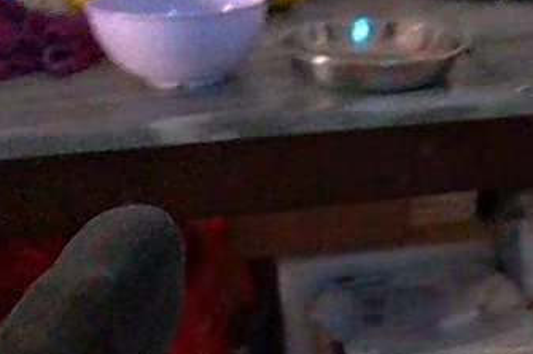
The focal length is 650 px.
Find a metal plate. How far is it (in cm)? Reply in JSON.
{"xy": [379, 46], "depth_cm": 59.2}
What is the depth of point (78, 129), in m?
0.455
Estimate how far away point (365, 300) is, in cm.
103.7
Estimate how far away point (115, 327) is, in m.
0.074
